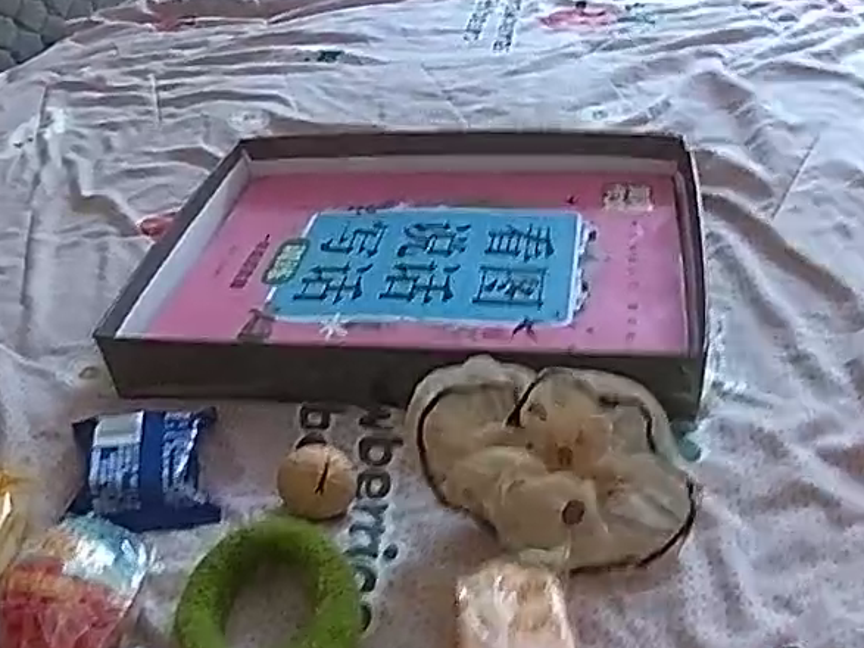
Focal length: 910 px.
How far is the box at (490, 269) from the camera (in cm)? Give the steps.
True span ≈ 31.9 cm
Opposite edges: (149, 256), (704, 278)
Apparent span = √((704 - 149)² + (278 - 256)²) = 555 px
Distance = focal length · true span / apparent span = 910 · 31.9 / 555 = 52.3 cm
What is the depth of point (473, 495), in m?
0.326
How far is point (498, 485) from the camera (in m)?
0.318
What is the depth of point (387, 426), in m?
0.422
